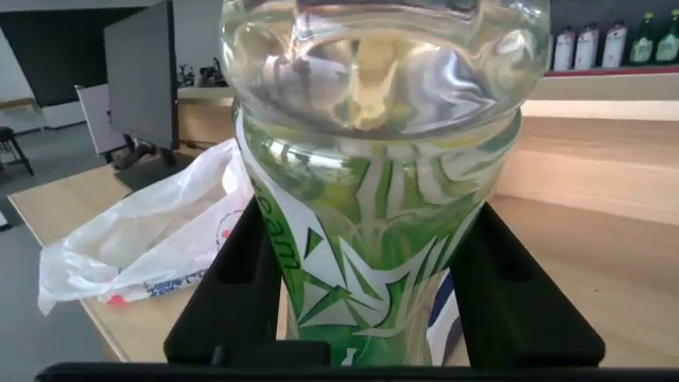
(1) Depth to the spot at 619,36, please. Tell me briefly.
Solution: 143.3 cm.
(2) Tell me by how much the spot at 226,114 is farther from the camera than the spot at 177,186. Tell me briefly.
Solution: 32.4 cm behind.
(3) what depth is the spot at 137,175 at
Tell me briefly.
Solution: About 92.5 cm from the camera.
